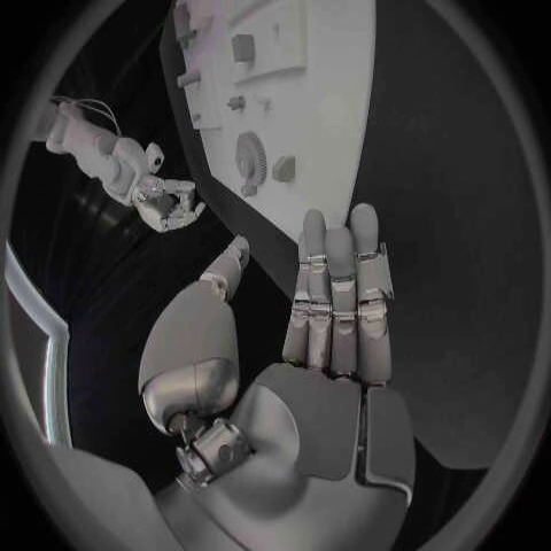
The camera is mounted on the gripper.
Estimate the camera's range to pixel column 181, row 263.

0.904 m

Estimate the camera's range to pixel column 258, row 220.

0.298 m

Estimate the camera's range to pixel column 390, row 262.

0.120 m

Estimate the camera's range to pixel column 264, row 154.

0.169 m

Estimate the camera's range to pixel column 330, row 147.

0.109 m

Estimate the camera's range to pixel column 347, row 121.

0.085 m

